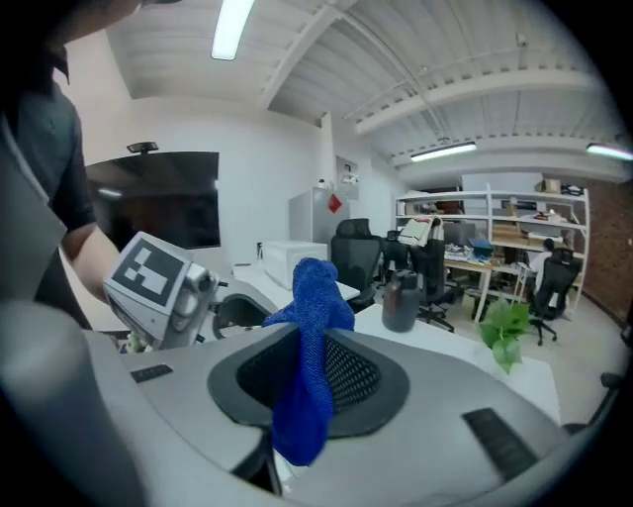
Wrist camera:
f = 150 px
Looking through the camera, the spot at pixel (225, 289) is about 165 millimetres away.
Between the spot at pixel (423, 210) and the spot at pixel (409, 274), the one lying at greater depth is the spot at pixel (423, 210).
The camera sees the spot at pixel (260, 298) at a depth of 187 millimetres.
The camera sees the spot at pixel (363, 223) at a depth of 1191 millimetres.
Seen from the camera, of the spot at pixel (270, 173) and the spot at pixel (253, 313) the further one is the spot at pixel (270, 173).
